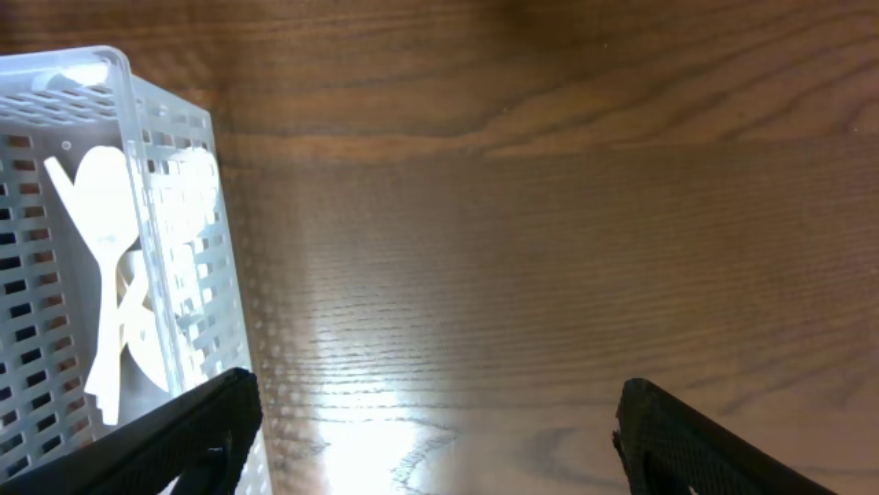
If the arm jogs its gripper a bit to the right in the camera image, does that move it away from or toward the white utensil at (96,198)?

Away from

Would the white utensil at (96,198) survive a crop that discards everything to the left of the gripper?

No

